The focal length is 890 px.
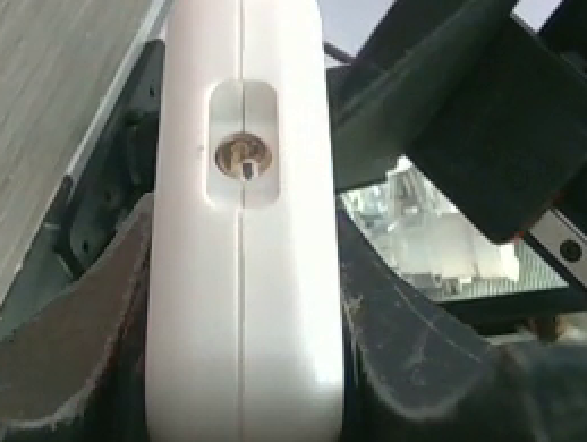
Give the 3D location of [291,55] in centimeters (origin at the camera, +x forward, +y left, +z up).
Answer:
(8.6, 0.0, 1.6)

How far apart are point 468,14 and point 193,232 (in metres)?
0.135

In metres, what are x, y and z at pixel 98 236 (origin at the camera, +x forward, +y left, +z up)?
(0.478, 0.104, -0.008)

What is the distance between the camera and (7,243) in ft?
1.362

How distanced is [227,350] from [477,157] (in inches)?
6.71

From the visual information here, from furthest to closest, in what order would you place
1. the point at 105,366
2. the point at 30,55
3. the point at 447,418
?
1. the point at 30,55
2. the point at 105,366
3. the point at 447,418

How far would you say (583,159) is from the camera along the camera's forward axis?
0.218 meters

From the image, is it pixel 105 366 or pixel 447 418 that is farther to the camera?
pixel 105 366

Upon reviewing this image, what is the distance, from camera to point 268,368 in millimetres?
72

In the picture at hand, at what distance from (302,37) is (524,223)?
0.504 feet

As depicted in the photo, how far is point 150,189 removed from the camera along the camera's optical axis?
20.44 inches

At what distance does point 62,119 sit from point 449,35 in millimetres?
324

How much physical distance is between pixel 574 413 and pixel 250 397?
0.140 feet

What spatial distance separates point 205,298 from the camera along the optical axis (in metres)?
0.074

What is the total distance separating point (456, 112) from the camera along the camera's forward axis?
0.232 m

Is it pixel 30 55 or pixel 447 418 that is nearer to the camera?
pixel 447 418

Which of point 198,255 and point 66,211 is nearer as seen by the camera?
point 198,255

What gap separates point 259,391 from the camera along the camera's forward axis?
0.072 meters

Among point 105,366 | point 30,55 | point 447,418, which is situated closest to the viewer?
point 447,418

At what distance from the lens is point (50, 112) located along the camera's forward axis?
46.6cm

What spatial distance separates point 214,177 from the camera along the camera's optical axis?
0.080 metres

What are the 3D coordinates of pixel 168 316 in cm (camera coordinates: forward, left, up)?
(7.4, 1.0, -0.8)

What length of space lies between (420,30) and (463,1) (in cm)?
1.2
